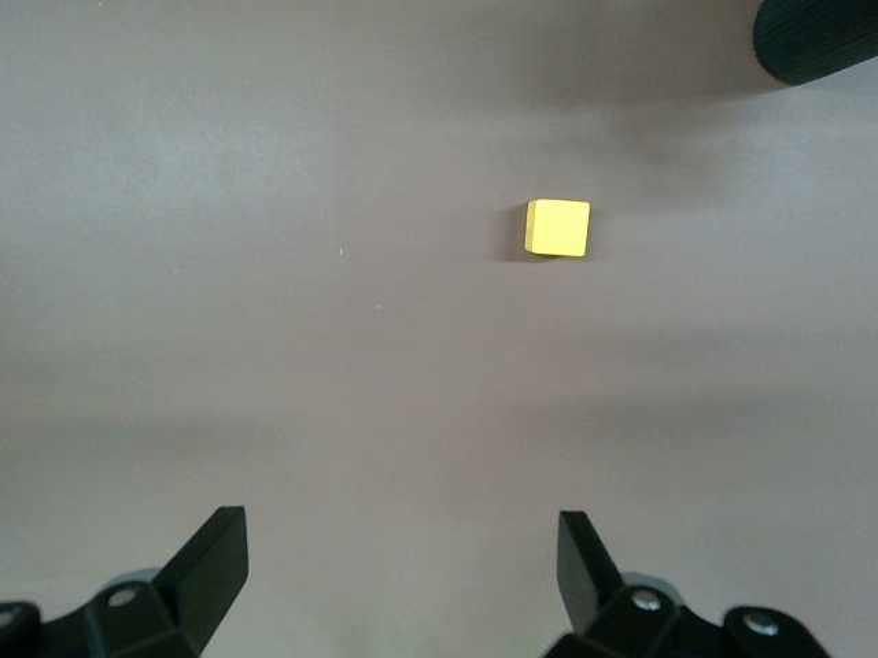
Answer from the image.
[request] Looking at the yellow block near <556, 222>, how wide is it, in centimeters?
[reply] Approximately 6 centimeters
